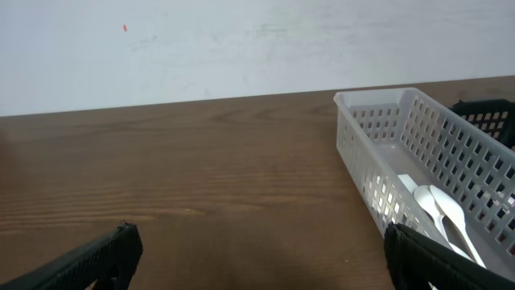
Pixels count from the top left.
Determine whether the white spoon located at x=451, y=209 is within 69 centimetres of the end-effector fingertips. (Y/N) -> Y
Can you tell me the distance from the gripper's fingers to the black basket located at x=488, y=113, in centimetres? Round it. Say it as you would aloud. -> forty-two centimetres
